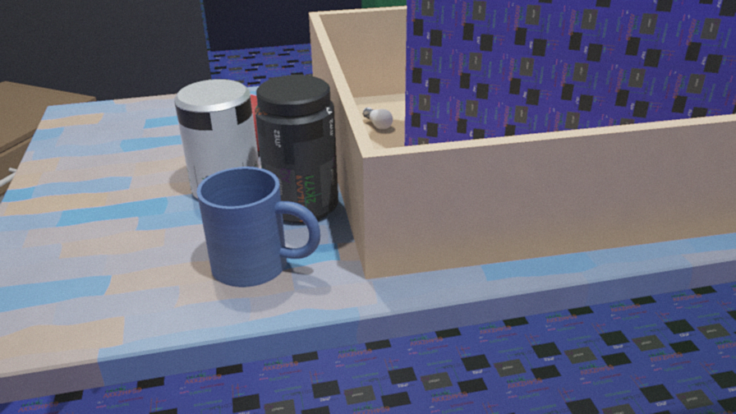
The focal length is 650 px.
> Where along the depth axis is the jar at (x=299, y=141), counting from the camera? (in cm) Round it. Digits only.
59
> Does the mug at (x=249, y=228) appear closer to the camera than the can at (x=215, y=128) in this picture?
Yes
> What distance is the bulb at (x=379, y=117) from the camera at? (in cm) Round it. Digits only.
80
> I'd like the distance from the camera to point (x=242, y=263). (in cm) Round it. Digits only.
55
